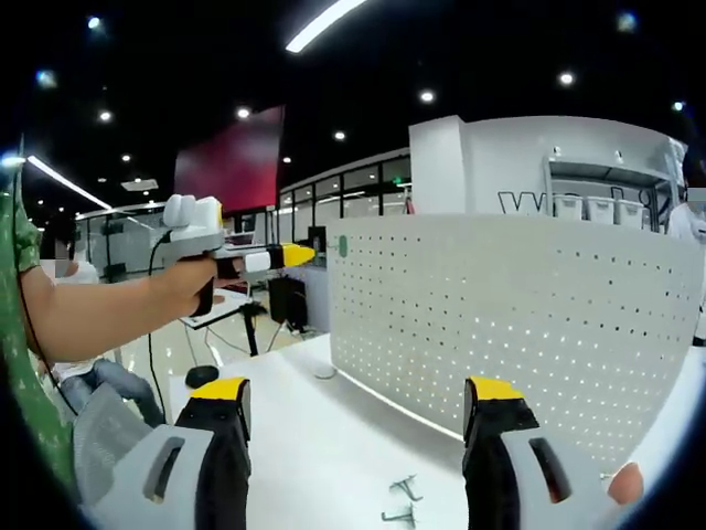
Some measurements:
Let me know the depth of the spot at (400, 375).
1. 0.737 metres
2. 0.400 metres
2
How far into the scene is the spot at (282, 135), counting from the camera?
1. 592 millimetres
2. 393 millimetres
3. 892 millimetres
1
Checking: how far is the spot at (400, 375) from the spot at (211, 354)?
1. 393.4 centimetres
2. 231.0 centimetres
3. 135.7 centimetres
2
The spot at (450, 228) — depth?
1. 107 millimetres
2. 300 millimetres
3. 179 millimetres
2
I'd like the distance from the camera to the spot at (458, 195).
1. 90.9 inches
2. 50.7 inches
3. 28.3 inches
1
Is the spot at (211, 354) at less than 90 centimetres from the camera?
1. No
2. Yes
1
